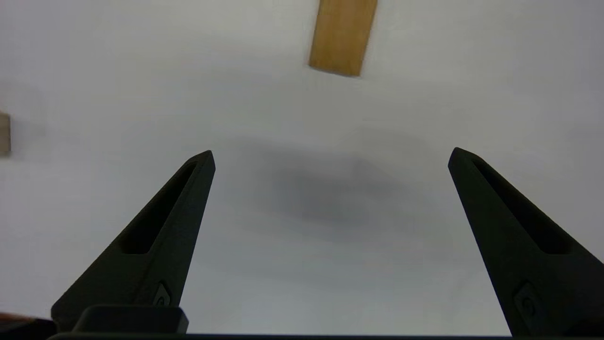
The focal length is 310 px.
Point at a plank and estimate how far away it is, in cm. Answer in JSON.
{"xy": [343, 37], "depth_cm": 19.3}
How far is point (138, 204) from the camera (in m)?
0.24
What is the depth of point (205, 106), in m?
0.22
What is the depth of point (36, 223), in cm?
24.8
